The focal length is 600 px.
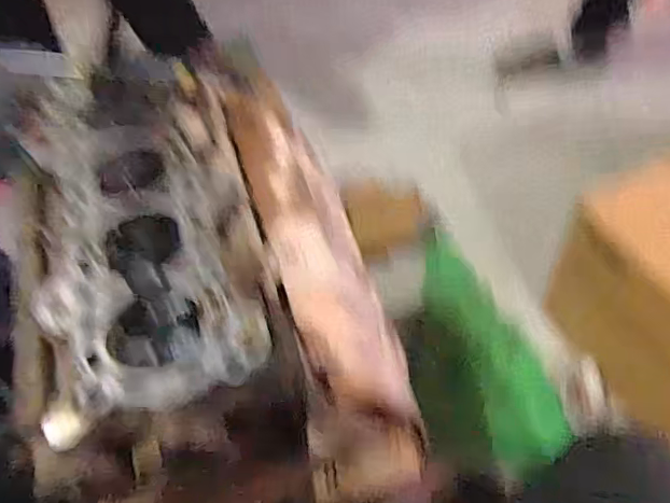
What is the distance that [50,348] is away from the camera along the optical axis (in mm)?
422

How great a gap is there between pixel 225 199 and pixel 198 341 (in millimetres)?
138

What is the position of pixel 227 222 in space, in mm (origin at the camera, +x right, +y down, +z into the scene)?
(-88, -24, 492)

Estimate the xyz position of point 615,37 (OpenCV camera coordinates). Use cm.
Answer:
(62.0, -47.3, 133.7)

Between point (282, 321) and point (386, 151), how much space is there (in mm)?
1152

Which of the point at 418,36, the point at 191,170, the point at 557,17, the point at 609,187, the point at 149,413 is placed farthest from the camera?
the point at 418,36

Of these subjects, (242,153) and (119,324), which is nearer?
(119,324)

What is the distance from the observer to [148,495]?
1.758 ft

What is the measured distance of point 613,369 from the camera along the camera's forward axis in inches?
38.40

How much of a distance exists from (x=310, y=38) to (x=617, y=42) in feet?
4.334

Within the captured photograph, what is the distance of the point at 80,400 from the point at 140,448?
0.050 meters

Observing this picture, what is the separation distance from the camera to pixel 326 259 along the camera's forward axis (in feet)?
1.598

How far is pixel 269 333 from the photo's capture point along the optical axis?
1.408 feet

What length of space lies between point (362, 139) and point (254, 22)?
107.7 centimetres

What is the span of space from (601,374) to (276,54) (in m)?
1.900

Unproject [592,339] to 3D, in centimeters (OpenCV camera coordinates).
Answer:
(42.4, 14.5, 98.7)

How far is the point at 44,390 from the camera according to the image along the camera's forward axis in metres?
0.409

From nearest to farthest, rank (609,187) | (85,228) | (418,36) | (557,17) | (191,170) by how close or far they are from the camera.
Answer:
1. (85,228)
2. (191,170)
3. (609,187)
4. (557,17)
5. (418,36)

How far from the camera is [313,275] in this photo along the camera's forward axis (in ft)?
1.547

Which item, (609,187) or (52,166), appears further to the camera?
(609,187)

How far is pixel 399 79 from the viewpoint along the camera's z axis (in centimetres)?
158.6

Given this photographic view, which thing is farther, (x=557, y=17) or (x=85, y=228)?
(x=557, y=17)

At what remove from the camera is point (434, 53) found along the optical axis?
1571 millimetres
